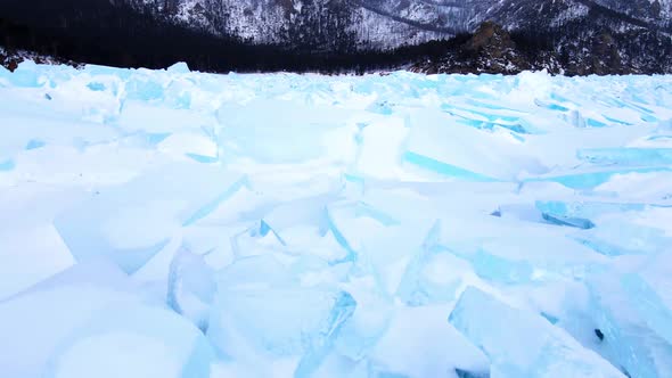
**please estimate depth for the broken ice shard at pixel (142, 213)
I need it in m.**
2.86

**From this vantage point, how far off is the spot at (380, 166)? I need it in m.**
4.01

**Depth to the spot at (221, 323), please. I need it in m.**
1.83

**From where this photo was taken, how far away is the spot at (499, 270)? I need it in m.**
2.18

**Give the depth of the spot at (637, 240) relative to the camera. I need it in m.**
2.24

